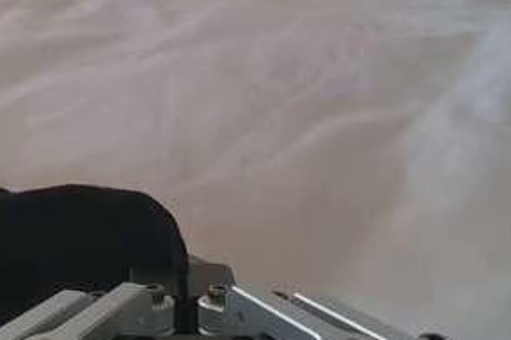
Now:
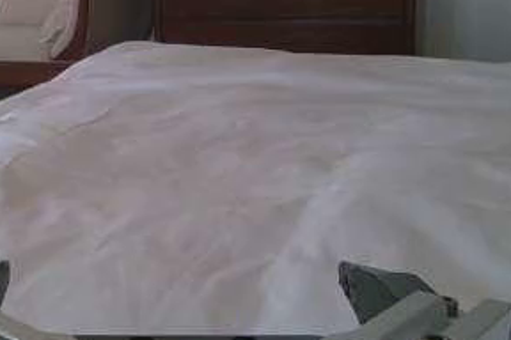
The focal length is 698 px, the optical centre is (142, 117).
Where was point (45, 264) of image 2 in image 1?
[60, 65]
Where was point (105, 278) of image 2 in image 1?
[145, 99]
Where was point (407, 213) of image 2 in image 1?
out of view
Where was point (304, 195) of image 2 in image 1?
[470, 32]
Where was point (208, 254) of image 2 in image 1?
[314, 88]
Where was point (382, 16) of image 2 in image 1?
out of view
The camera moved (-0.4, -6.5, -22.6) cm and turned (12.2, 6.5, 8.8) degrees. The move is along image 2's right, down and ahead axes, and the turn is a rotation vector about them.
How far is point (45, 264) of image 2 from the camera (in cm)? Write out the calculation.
In image 1: (60, 65)
Lens distortion: small
With the camera's turn undone = (60, 65) rotated by (-12.2, -6.5, -8.8) degrees = (-18, 234)
Shift in x = -18 - 45 = -63 px
Pixels from centre = -18 - 142 = -160 px
Depth = (focal length * move right - pixels from centre * move ahead) / shift = (698 * (-0.4) - (-160) * (-22.6)) / (-63) = (-279.2 - 3616) / (-63) = -3895.2 / (-63) = 61.8 cm
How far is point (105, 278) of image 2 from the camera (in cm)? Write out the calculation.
In image 1: (145, 99)
Lens distortion: small
With the camera's turn undone = (145, 99) rotated by (-12.2, -6.5, -8.8) degrees = (74, 255)
Shift in x = 74 - 105 = -31 px
Pixels from centre = 74 - 142 = -68 px
Depth = (focal length * move right - pixels from centre * move ahead) / shift = (698 * (-0.4) - (-68) * (-22.6)) / (-31) = (-279.2 - 1536.8) / (-31) = -1816 / (-31) = 58.6 cm
